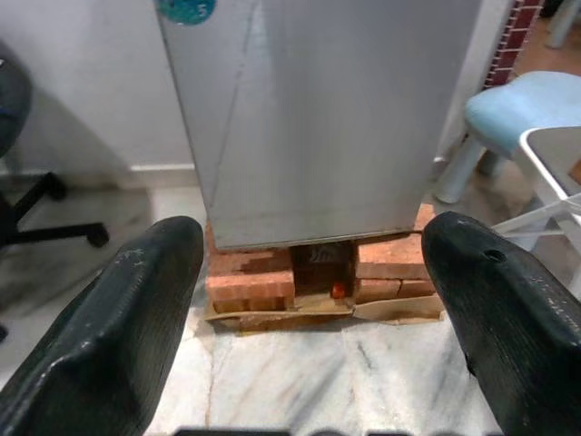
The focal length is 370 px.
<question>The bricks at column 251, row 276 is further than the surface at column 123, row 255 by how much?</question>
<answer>79.7 centimetres.</answer>
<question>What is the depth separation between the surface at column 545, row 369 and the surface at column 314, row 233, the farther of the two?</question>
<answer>78.2 centimetres.</answer>
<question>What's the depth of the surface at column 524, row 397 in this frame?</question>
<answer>6.4 centimetres.</answer>
